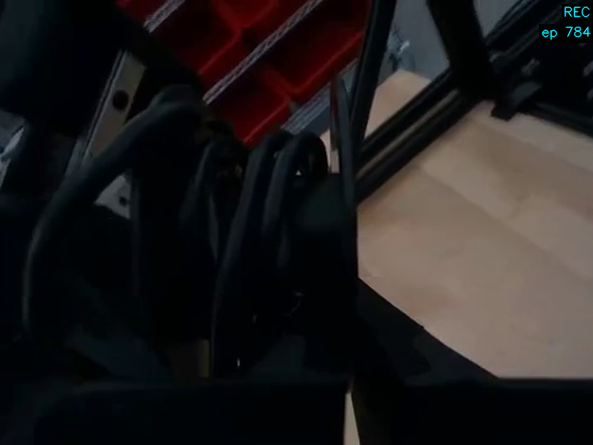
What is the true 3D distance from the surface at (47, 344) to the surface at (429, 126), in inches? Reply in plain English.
Roughly 18.8 inches.
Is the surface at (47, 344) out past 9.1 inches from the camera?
No
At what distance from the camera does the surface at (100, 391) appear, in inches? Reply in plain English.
I'd say 1.4 inches.
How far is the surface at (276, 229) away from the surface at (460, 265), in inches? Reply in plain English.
~13.0 inches
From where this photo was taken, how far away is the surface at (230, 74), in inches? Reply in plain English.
Looks like 67.5 inches.
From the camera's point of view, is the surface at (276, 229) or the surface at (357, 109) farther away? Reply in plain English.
The surface at (357, 109) sits farther back.
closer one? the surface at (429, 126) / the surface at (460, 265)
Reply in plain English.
The surface at (460, 265), it seems.
